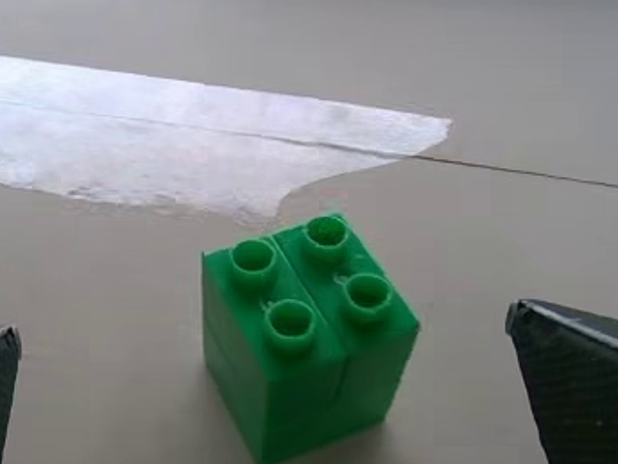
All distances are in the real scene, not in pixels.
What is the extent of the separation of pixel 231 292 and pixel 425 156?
0.346 feet

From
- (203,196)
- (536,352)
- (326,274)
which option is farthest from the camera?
(203,196)

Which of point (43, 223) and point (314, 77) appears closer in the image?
point (43, 223)

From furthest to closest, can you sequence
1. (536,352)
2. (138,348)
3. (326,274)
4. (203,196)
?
(203,196), (138,348), (326,274), (536,352)

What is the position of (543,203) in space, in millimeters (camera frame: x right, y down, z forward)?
(65, -7, 210)

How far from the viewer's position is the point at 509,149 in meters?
0.222

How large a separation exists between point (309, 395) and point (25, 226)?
0.331 ft

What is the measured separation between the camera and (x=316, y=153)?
21.3 cm

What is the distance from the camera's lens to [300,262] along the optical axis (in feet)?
0.436

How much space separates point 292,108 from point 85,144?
0.064m

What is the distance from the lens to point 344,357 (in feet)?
0.400

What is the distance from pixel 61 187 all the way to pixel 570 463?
15.2cm

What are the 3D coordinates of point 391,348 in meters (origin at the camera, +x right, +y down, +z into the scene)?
(0.014, 0.021, 0.127)

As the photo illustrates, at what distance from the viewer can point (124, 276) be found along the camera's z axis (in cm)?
17.5

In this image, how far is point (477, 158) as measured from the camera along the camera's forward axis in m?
0.218

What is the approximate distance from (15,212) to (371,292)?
11.0cm

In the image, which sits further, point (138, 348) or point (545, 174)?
point (545, 174)

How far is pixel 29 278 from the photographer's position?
17.2 cm

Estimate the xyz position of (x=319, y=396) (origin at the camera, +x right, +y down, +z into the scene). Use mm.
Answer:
(2, 30, 128)

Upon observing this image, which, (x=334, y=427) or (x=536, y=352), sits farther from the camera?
(x=334, y=427)

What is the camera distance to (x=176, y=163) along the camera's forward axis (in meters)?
0.205

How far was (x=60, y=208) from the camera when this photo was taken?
18.9cm

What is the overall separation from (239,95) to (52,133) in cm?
5.9
